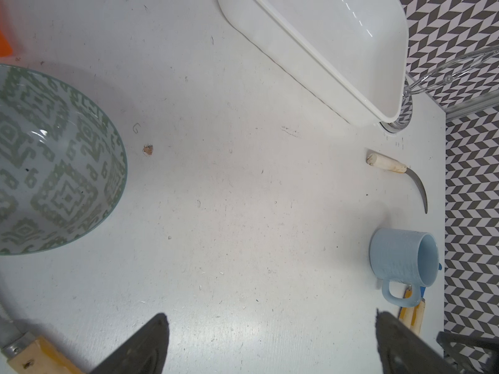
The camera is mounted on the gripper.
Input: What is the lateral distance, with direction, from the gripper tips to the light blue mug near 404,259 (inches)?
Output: 10.2 inches to the right
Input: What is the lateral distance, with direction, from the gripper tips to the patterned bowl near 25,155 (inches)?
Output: 7.6 inches to the left
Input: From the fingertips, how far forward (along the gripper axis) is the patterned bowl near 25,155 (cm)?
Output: 10.6 centimetres
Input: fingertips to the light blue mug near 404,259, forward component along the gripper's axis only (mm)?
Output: 228 millimetres
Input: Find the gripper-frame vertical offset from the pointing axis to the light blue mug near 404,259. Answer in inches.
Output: 6.8 inches down
